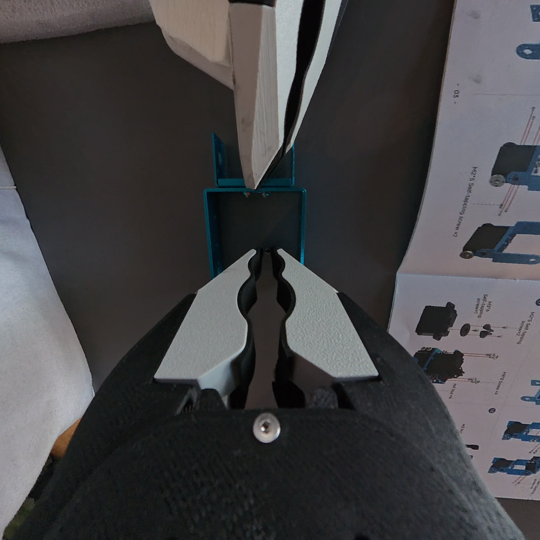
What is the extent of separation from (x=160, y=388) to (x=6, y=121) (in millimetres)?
199

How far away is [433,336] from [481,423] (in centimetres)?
9.7

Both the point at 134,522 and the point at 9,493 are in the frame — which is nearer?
the point at 134,522

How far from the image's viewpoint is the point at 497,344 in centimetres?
16.5

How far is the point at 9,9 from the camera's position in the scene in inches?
4.50

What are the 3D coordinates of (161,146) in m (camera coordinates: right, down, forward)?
(-0.067, -0.077, 0.141)

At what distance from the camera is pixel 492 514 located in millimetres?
42

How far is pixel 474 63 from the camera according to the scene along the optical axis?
4.65 inches

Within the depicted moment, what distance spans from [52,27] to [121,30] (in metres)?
0.04

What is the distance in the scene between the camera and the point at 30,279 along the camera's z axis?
155 millimetres

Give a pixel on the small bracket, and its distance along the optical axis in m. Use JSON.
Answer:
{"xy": [217, 163], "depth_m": 0.127}

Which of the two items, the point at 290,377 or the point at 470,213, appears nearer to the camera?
the point at 290,377

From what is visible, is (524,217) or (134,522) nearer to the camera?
(134,522)

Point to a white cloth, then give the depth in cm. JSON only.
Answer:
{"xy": [35, 263], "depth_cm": 16.0}

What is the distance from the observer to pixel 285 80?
3.35 inches

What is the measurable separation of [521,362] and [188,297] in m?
0.24

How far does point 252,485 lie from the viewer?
42mm

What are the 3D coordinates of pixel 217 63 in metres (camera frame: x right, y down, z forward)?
(-0.020, -0.078, 0.086)

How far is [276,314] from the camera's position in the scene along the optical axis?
0.555 feet

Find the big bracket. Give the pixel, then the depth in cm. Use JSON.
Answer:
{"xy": [210, 233], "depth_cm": 13.6}
